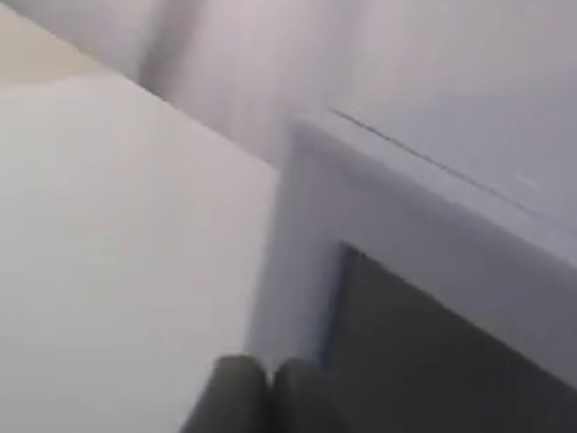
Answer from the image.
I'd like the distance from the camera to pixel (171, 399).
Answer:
0.658 metres
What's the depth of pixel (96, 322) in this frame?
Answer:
0.731 metres
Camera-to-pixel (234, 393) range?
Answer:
0.104 metres
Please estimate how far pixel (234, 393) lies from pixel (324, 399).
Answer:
0.010 metres
